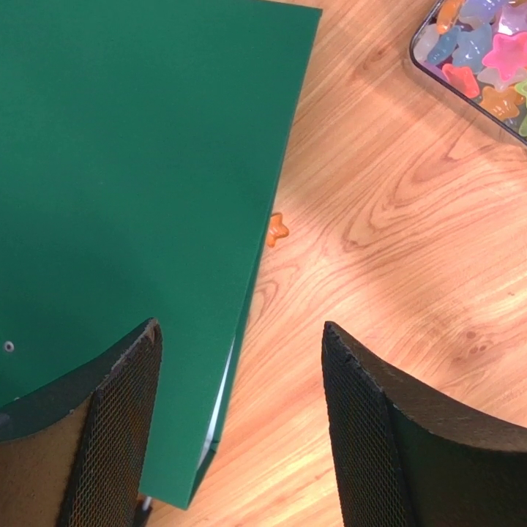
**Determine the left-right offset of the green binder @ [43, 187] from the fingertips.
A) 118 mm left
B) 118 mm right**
A

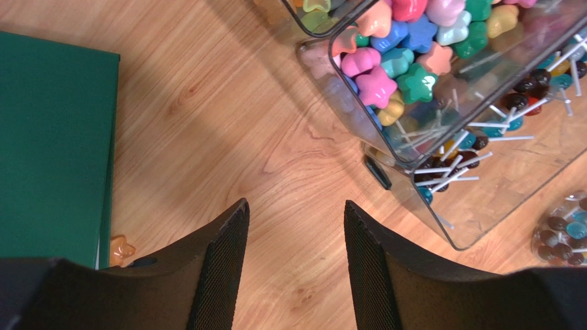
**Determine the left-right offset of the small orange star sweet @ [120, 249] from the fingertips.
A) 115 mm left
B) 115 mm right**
A

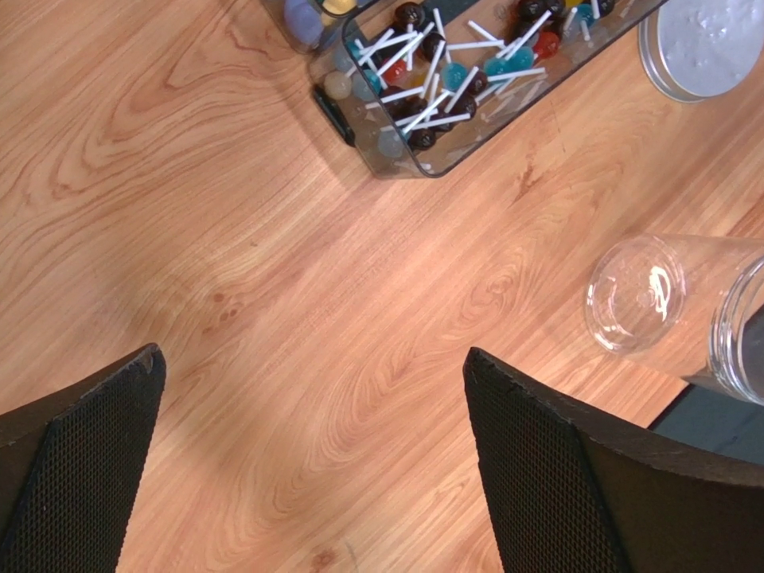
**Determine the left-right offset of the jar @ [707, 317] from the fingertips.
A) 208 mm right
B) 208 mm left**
A

